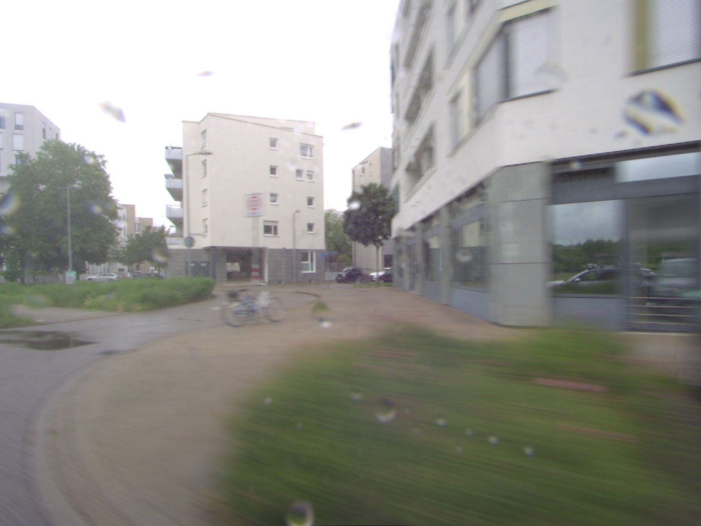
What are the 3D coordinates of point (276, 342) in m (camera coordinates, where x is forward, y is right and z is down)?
(8.43, -1.44, 1.50)

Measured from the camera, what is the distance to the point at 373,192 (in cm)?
3492

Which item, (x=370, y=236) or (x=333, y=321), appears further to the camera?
(x=370, y=236)

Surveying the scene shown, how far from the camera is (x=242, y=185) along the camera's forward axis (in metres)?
43.1

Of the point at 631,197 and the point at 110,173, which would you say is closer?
the point at 631,197

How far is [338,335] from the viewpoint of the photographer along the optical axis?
28.9 feet

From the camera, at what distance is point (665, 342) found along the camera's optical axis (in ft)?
23.0

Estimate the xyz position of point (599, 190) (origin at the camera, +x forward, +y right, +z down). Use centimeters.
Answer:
(823, 484, -136)

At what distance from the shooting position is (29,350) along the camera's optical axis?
8654mm

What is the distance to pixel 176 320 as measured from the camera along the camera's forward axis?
13265 mm

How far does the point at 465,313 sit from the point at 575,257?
4058 millimetres

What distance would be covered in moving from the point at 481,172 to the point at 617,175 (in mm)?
3004

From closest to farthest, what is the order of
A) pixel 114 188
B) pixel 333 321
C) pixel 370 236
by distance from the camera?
pixel 333 321 < pixel 370 236 < pixel 114 188

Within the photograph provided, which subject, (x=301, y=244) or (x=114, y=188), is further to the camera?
(x=114, y=188)

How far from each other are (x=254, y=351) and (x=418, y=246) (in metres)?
13.4

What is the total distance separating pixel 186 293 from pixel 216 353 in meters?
12.6

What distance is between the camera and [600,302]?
27.0 feet

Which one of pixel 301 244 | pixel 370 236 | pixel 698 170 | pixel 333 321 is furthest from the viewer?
pixel 301 244

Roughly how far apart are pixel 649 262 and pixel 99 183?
53709 mm

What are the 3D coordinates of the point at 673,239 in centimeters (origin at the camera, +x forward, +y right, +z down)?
(764, 586, -40)

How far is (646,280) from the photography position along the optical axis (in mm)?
7897

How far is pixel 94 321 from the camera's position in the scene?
42.9ft

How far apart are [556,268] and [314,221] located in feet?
131
